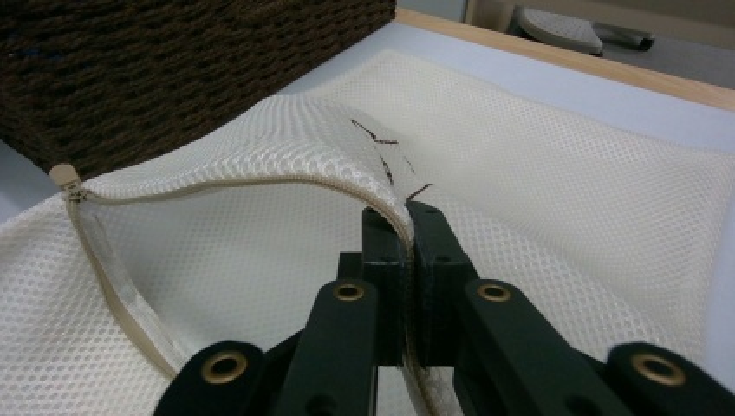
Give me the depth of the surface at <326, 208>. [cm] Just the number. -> 22.5
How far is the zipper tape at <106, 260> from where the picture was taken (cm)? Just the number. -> 17.7
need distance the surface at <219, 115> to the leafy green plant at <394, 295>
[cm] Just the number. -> Leafy green plant not visible.
